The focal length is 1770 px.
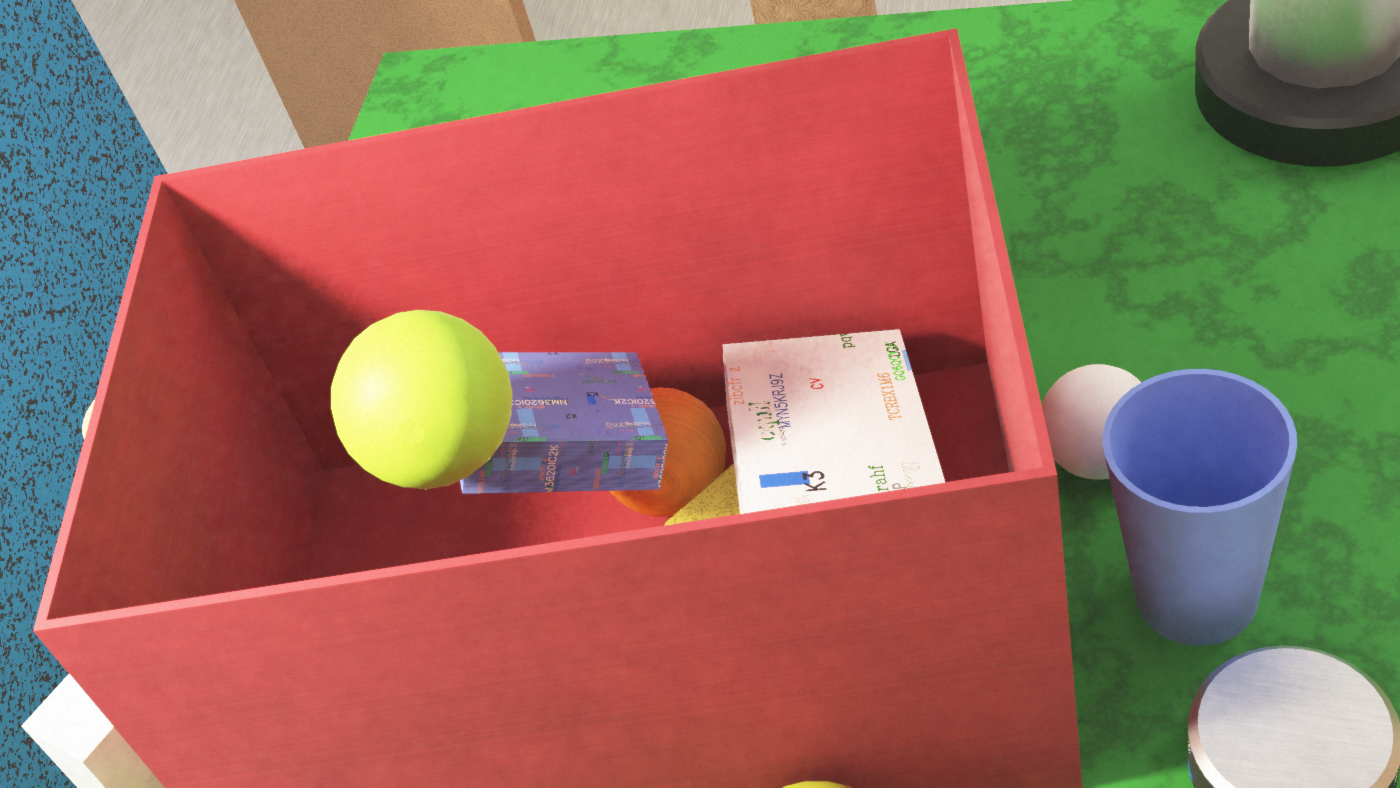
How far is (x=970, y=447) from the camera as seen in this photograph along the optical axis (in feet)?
2.977

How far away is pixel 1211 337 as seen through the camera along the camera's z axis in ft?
3.044

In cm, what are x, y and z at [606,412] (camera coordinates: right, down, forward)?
(-4.4, 0.9, 82.5)

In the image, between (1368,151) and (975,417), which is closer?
(975,417)

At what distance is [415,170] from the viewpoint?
2.730ft

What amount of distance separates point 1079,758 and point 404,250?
0.399 metres

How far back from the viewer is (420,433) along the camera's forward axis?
729 millimetres

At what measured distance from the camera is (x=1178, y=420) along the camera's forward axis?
2.572 ft

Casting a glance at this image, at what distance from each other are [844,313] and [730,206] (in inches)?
3.78

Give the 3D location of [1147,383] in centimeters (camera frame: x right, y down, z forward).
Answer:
(19.4, -0.5, 76.7)

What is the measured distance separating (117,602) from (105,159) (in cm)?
67.9

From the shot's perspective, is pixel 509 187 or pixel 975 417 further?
pixel 975 417

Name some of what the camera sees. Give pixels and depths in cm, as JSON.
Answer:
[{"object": "cup", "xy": [1199, 465], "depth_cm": 80.1}]

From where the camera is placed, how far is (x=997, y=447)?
904mm

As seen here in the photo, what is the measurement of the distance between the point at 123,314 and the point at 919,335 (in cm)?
39.8

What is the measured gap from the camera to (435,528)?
943 millimetres

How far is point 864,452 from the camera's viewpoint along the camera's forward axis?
815 mm
